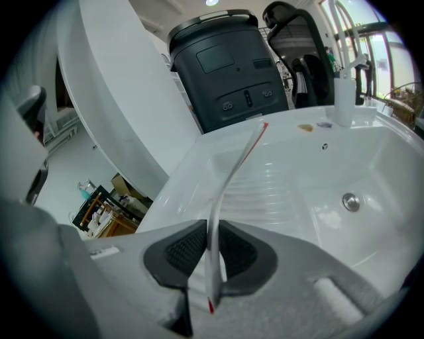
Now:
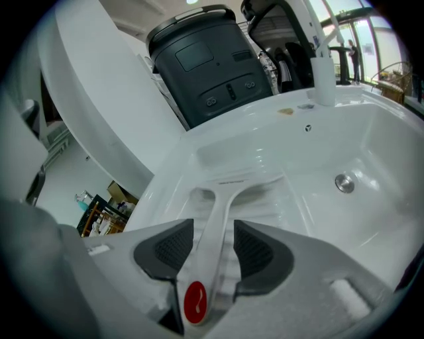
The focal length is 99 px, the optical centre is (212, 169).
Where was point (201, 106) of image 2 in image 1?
[217, 109]
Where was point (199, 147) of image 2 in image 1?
[217, 153]
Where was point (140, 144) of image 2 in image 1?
[158, 144]
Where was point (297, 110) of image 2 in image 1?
[316, 127]
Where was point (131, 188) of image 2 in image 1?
[140, 186]
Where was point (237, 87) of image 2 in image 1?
[254, 94]
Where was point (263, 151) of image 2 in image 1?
[279, 164]
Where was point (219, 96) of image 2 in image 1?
[236, 102]
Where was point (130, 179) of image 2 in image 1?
[141, 177]
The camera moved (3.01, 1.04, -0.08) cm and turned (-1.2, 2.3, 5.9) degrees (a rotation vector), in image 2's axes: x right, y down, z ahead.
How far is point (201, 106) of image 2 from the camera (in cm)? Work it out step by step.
In image 1: (217, 109)
Lens distortion: too large to triangulate
Estimated depth ≈ 46.6 cm
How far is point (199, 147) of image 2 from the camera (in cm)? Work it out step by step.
In image 1: (217, 153)
Lens distortion: small
With the camera's turn undone = (217, 153) rotated by (1.2, -2.3, -5.9) degrees = (211, 151)
Disparity in x = 211 − 199 = 12 px
Pixels from centre = 211 − 212 = -1 px
Depth = (focal length × move right − pixels from centre × move ahead) / disparity = (99 × 3.01 − (-1) × (-0.08)) / 12 = (297.99 − 0.08) / 12 = 297.91 / 12 = 24.8 cm
